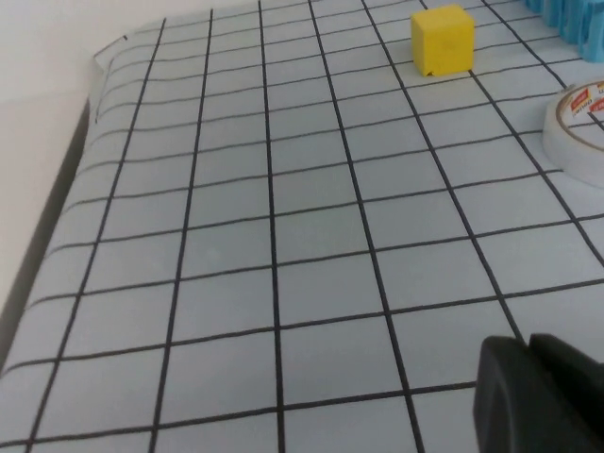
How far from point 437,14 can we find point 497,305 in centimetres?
28.0

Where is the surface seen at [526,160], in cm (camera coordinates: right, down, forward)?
(13.9, -4.6, 36.6)

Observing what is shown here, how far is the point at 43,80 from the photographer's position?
614 millimetres

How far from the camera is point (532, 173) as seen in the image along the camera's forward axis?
0.355 metres

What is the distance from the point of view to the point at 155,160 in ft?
1.399

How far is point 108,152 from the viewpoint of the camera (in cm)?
44.5

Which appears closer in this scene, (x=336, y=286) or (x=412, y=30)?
(x=336, y=286)

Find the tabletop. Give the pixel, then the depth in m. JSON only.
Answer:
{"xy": [283, 237], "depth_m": 0.336}

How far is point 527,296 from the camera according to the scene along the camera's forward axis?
0.909 feet

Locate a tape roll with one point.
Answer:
(576,126)

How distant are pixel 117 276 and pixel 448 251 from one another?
0.184 metres

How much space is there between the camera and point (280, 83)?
1.663 ft

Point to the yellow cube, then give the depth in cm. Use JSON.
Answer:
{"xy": [442, 38], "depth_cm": 44.6}

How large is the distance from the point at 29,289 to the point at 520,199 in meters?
0.307

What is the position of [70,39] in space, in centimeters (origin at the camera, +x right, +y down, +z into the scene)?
(-24.5, -20.2, 60.2)

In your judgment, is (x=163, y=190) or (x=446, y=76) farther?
(x=446, y=76)

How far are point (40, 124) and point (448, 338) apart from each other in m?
0.464

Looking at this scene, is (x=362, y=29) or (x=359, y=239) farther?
(x=362, y=29)

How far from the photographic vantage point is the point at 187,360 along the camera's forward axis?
27.0 cm

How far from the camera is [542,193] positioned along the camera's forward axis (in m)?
0.338
